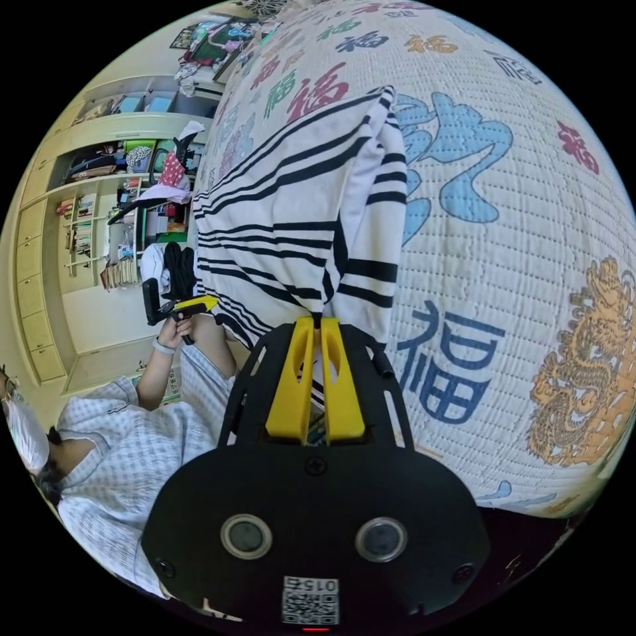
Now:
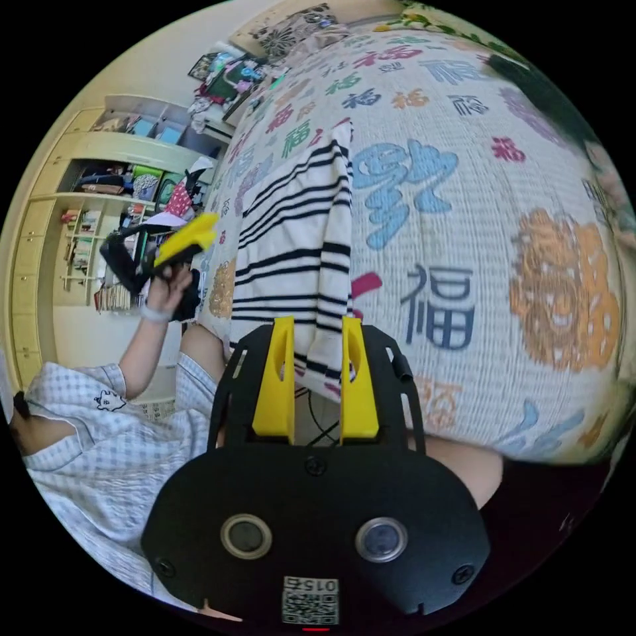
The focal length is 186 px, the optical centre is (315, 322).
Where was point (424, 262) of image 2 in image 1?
[441, 302]
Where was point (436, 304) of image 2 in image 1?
[442, 365]
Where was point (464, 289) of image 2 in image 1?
[485, 355]
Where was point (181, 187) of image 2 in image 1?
[171, 157]
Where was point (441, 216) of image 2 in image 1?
[480, 230]
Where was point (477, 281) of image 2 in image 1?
[506, 347]
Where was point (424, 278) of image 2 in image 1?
[434, 325]
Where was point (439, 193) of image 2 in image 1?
[482, 187]
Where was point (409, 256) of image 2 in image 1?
[420, 286]
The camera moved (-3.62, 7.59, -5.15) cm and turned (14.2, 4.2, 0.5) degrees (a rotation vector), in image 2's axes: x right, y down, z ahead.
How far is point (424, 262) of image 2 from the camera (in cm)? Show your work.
In image 1: (441, 302)
Lens distortion: too large to triangulate
Estimated depth ≈ 16.9 cm
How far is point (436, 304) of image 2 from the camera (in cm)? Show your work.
In image 1: (442, 365)
Lens distortion: too large to triangulate
Estimated depth ≈ 16.2 cm
